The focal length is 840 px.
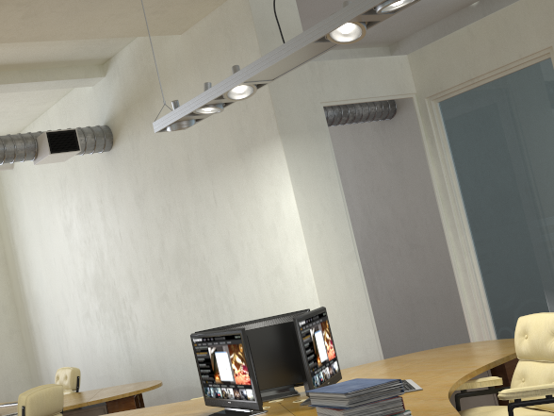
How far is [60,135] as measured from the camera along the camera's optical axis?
9221 millimetres

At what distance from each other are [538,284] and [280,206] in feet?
7.76

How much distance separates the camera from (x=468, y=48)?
8.36 m

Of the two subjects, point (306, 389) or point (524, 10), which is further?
point (524, 10)

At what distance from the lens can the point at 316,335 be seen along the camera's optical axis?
5.50 m

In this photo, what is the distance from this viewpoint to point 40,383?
12465 millimetres

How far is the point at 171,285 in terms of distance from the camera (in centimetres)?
929

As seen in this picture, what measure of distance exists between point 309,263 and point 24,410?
2840 mm

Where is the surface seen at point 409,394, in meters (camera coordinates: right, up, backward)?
(0.73, -1.07, -5.05)

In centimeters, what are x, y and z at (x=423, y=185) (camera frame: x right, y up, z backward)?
(197, 30, -1269)

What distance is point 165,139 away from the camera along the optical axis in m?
9.03

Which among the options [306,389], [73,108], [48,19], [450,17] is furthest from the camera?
[450,17]

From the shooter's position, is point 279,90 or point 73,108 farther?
point 73,108

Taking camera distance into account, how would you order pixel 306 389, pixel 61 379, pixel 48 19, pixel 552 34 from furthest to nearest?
pixel 61 379, pixel 552 34, pixel 48 19, pixel 306 389

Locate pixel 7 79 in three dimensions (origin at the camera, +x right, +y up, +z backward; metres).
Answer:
(-2.95, 1.45, -9.01)

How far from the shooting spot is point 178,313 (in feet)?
30.3

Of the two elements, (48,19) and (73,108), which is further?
(73,108)

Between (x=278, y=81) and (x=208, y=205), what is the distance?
4.94 ft

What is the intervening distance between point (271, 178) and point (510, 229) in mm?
2207

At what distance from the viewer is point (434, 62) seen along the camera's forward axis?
865 cm

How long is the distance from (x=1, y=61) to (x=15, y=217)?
4.23 m

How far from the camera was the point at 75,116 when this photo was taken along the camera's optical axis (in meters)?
10.5

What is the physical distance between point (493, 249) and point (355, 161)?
525 centimetres
